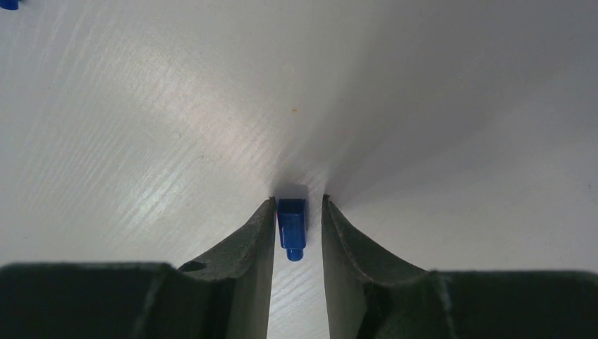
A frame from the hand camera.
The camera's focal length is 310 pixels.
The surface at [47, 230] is 0.00m above the table.
